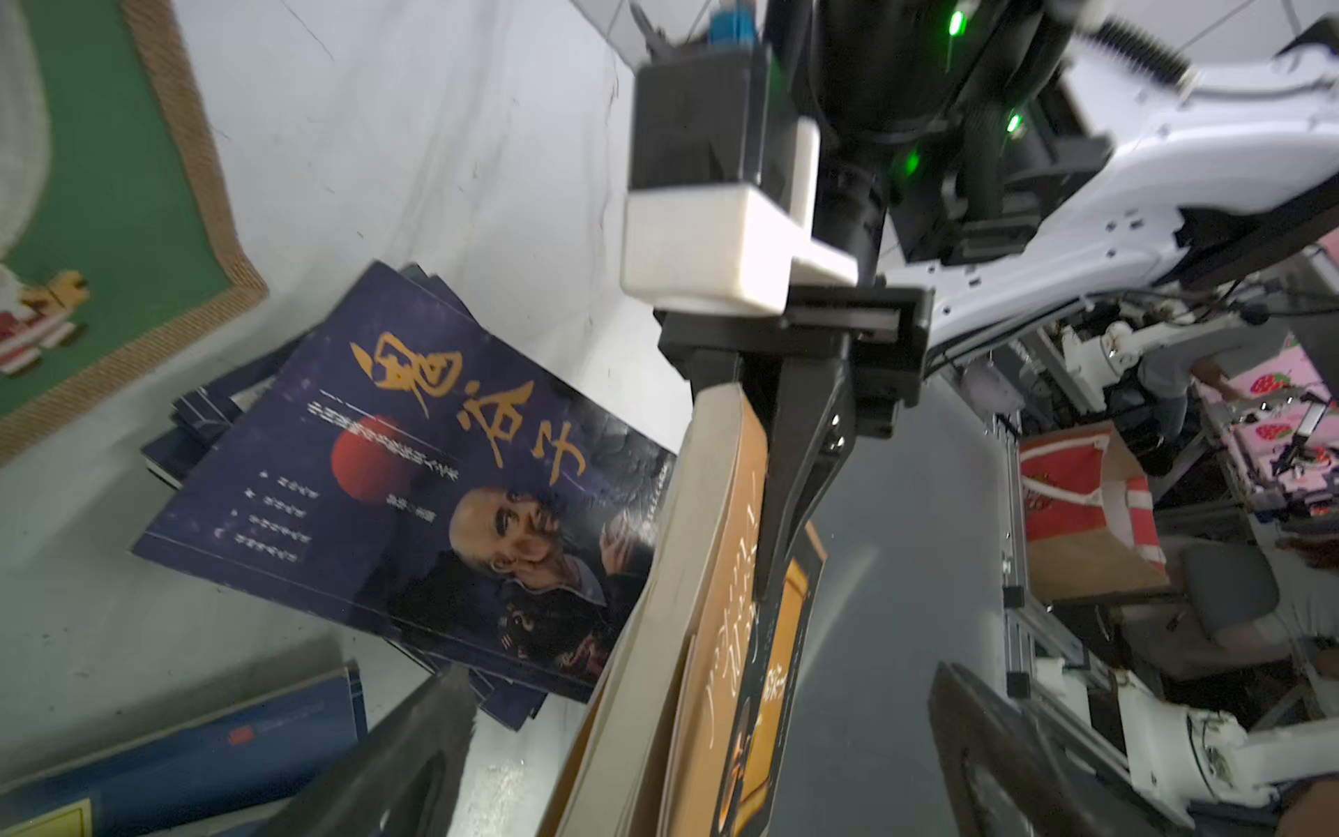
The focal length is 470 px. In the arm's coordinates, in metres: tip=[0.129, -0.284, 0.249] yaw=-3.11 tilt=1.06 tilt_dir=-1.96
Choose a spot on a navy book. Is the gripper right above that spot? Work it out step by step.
Navy book: pixel (425, 495)
Going straight down, the gripper lands at: (675, 685)
Offset right in the image ≈ -0.040 m
Offset up in the image ≈ 0.072 m
Image right, in the arm's axes = (cos(yaw), sin(yaw)) = (cos(-3.11), sin(-3.11)) = (-1.000, -0.032)
Image up, in the arm's axes = (-sin(yaw), cos(yaw)) = (0.032, -1.000)
Move = offset right × image right + offset up × image up = -0.040 × (-1.000, -0.032) + 0.072 × (0.032, -1.000) = (0.042, -0.071) m
Target = tip + move = (0.129, -0.284) + (0.042, -0.071) = (0.171, -0.355) m
Length of the move = √(0.042² + (-0.071)²) = 0.082 m
Lined up (within 0.02 m)? 0.082 ≥ 0.02, so no
